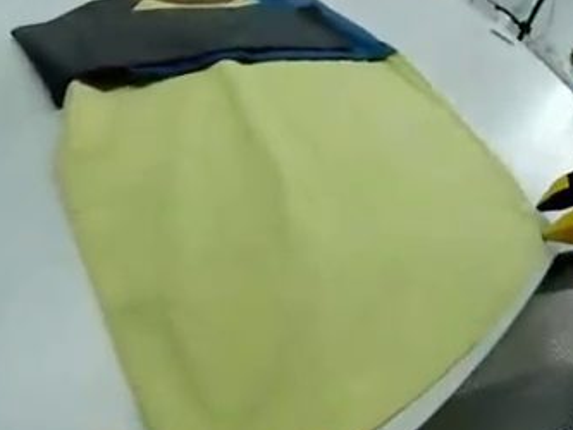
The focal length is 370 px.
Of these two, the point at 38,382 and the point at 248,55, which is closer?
the point at 38,382

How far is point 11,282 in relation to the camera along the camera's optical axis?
122 mm

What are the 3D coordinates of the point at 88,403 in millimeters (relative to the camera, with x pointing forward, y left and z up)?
(106, 71, -67)

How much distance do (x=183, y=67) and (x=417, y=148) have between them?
18.2 cm

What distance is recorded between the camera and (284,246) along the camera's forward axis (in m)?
0.175

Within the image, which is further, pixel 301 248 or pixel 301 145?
pixel 301 145

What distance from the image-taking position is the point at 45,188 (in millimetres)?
155

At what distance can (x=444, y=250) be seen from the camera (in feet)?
0.705

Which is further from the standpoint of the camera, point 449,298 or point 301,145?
point 301,145

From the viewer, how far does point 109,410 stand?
107 mm

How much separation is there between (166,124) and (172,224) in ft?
0.241

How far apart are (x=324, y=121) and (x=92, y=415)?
22.5 cm

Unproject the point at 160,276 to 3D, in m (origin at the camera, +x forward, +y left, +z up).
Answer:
(0.146, 0.053, -0.025)

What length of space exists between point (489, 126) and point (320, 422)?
38.6 cm

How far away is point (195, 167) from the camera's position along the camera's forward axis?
189 millimetres

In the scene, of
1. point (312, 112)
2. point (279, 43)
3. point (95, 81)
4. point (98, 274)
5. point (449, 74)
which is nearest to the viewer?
point (98, 274)

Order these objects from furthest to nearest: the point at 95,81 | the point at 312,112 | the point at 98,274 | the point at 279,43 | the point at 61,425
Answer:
the point at 279,43 > the point at 312,112 > the point at 95,81 > the point at 98,274 > the point at 61,425

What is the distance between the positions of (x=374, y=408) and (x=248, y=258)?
8.8 centimetres

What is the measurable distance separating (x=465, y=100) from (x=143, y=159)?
0.378 metres

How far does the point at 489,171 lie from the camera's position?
305mm

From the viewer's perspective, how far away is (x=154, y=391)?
11.7 centimetres

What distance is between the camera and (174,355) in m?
0.128

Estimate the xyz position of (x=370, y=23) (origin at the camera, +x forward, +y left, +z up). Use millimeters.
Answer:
(457, -127, 273)
